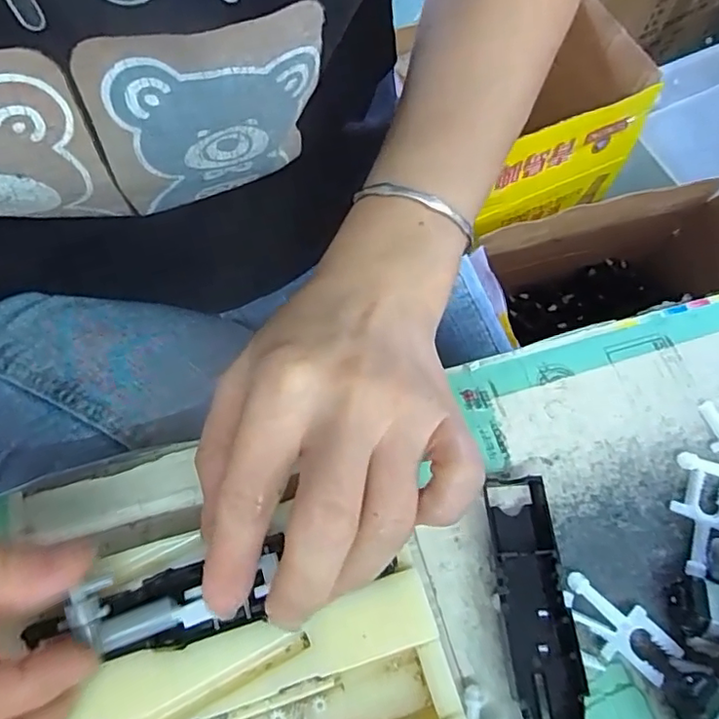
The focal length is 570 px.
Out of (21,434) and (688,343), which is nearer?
(688,343)

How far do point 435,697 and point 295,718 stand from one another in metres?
0.045

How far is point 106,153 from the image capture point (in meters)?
0.193

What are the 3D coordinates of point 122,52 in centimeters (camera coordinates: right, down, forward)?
(-7.0, -9.1, 16.8)

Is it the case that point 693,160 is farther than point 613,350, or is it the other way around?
point 693,160

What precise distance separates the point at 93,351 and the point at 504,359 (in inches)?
7.70

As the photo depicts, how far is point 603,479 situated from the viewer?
226mm

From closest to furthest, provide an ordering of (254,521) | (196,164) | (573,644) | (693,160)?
1. (254,521)
2. (573,644)
3. (196,164)
4. (693,160)

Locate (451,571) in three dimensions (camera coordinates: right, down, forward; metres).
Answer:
(0.034, 0.079, 0.212)

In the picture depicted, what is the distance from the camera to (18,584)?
16.0cm

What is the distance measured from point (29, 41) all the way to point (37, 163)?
0.039m

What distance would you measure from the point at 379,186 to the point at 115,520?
167 mm

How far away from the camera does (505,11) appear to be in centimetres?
24.0

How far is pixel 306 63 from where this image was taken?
0.195 metres

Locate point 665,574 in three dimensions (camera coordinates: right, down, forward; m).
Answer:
(0.114, 0.080, 0.212)

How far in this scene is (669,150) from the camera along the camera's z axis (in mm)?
805

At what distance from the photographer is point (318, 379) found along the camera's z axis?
165mm

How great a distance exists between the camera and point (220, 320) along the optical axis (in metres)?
0.329

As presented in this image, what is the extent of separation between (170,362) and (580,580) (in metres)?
0.206

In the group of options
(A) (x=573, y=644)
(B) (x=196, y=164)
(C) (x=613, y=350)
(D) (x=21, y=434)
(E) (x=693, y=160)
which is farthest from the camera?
(E) (x=693, y=160)

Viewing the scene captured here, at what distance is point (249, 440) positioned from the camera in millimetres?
166

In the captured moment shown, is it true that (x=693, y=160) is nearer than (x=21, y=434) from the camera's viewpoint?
No

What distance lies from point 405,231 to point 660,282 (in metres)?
0.630
